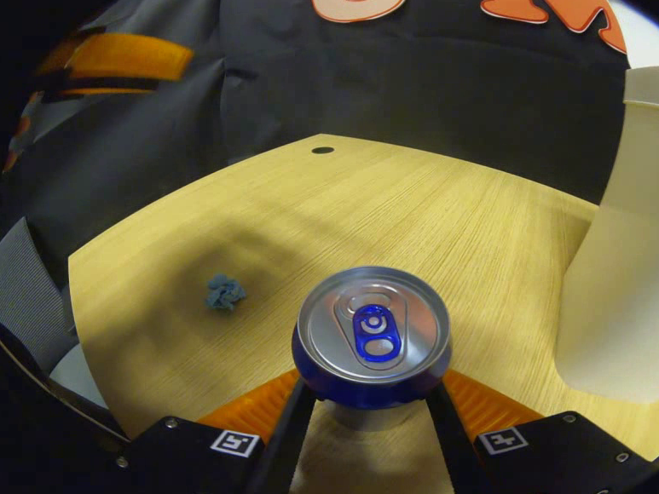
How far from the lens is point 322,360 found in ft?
0.282

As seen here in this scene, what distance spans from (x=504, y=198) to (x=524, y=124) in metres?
0.182

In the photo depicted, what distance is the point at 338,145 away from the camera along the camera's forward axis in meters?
0.614

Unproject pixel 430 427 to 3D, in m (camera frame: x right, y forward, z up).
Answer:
(0.065, 0.140, -0.143)

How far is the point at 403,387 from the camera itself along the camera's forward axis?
0.081m

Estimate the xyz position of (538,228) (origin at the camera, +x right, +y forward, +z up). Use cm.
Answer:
(29.4, 30.4, 3.3)

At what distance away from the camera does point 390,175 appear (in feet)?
1.501

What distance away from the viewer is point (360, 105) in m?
0.563

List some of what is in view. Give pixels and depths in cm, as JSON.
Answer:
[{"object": "paper", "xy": [225, 290], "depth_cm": 27.2}, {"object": "blue pop can", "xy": [372, 336], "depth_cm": 8.9}]

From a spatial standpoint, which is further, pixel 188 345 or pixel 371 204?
pixel 371 204

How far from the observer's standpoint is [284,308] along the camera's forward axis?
0.251m

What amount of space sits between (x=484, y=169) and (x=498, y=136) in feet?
0.275

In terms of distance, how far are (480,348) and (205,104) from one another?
29.48 inches

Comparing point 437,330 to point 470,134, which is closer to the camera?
point 437,330

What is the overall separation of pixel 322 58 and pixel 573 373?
74.6 cm

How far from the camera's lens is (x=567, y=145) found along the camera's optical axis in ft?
1.041

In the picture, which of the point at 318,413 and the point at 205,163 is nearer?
the point at 318,413

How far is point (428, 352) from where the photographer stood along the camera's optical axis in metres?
0.083
